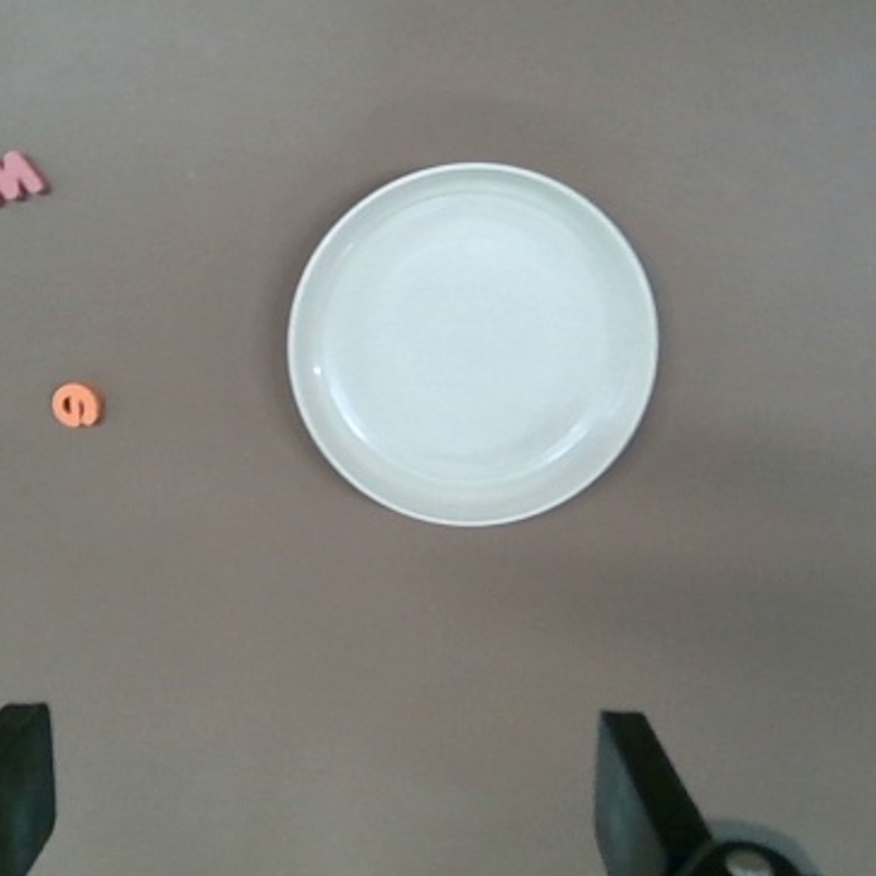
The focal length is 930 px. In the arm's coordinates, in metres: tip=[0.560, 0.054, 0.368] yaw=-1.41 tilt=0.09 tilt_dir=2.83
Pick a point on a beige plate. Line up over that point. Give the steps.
Beige plate: pixel (472, 345)
Where the gripper would land: (393, 375)
Offset right in the image ≈ 0.044 m
Offset up in the image ≈ 0.017 m
Image right, in the arm's axes = (cos(yaw), sin(yaw)) = (cos(-1.41), sin(-1.41)) = (0.160, -0.987)
Image up, in the arm's axes = (-sin(yaw), cos(yaw)) = (0.987, 0.160)
Move = offset right × image right + offset up × image up = 0.044 × (0.160, -0.987) + 0.017 × (0.987, 0.160) = (0.024, -0.041) m
Target = tip + move = (0.560, 0.054) + (0.024, -0.041) = (0.584, 0.013) m
Length of the move = √(0.024² + (-0.041)²) = 0.048 m
Lined up to begin with (within 0.02 m)? 0.048 ≥ 0.02, so no
